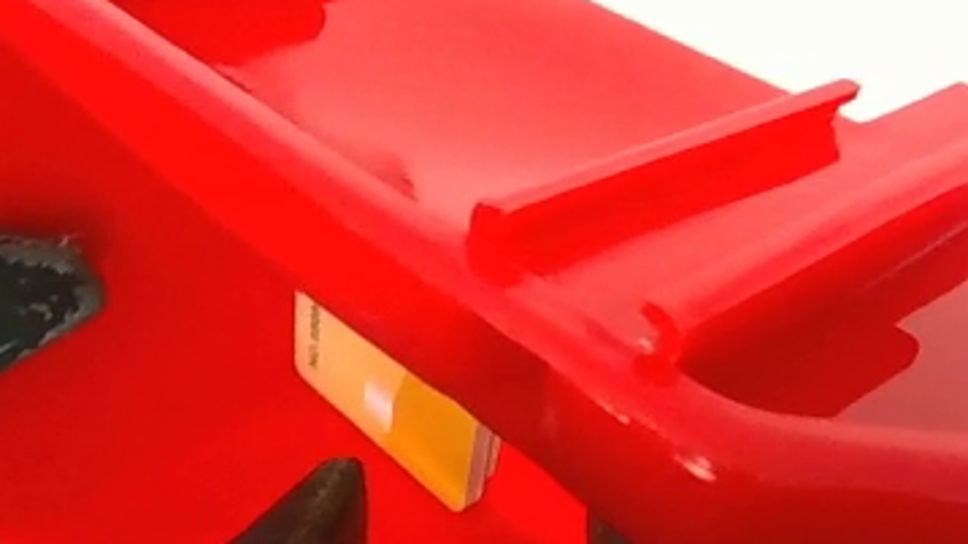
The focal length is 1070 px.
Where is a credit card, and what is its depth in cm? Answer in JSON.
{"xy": [393, 410], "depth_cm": 20.0}
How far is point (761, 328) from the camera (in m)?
0.098
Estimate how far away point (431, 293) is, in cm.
9.0
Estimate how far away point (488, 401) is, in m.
0.090
